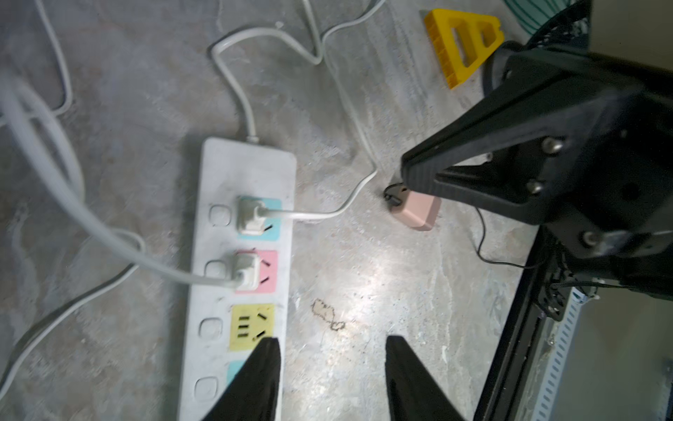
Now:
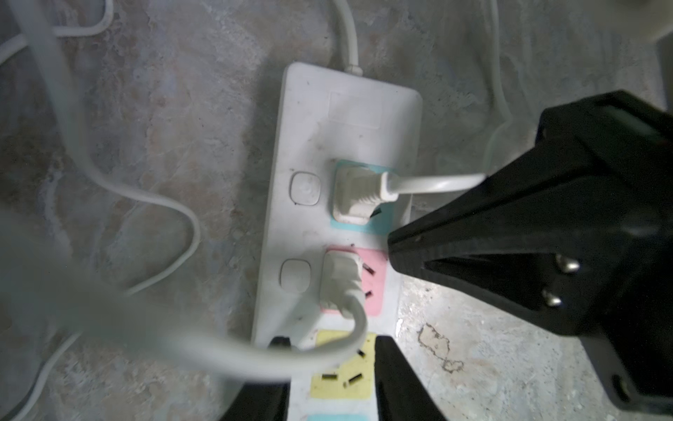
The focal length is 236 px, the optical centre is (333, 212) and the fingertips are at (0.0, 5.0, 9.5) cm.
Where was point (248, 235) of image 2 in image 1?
[183, 249]
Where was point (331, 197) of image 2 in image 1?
[238, 219]
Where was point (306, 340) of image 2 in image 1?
[225, 313]
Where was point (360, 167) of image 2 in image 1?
[256, 200]
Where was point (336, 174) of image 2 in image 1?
[241, 205]
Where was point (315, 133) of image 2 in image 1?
[225, 181]
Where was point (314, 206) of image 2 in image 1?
[227, 226]
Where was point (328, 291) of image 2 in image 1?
[237, 279]
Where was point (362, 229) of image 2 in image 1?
[260, 238]
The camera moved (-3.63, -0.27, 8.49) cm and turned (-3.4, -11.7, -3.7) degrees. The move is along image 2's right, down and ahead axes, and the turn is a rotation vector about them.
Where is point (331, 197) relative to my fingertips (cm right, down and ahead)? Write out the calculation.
In image 1: (238, 219)
Lens distortion: small
With the camera's turn undone = (238, 219) rotated by (3.4, 11.7, 3.7) degrees = (291, 201)
Shift in x = 291 - 331 = -40 px
Pixels from centre = 291 - 333 = -42 px
Depth = (focal length * move right - pixels from centre * move ahead) / shift = (236 * (-3.63) - (-42) * 8.49) / (-40) = (-856.68 - (-356.58)) / (-40) = -500.1 / (-40) = 12.5 cm
Right of the camera = (x - centre x) * depth / focal length = (331 - 333) * 12.5 / 236 = -0.1 cm
Down from the camera = (y - centre y) * depth / focal length = (197 - 212) * 12.5 / 236 = -0.8 cm
Offset = (right, down, depth) - fingertips = (-0.1, -0.8, 12.5) - (0.0, 5.0, 9.5) = (-0.1, -5.8, 3.0) cm
Between the fingers? no
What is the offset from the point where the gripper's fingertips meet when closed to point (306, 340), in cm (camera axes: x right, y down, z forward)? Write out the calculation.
In image 1: (225, 313)
Lens distortion: small
With the camera's turn undone = (225, 313) rotated by (3.4, 11.7, 3.7) degrees = (275, 286)
Shift in y = 286 - 340 = -54 px
Pixels from centre = 286 - 212 = 74 px
Depth = (focal length * move down - pixels from centre * move ahead) / shift = (236 * (-0.27) - 74 * 8.49) / (-54) = (-63.72 - 628.26) / (-54) = -691.98 / (-54) = 12.8 cm
Right of the camera: about -1.4 cm
Down from the camera: about 6.5 cm
Offset = (right, down, depth) - fingertips = (-1.4, 6.5, 12.8) - (0.0, 5.0, 9.5) = (-1.4, 1.5, 3.3) cm
Between the fingers? no
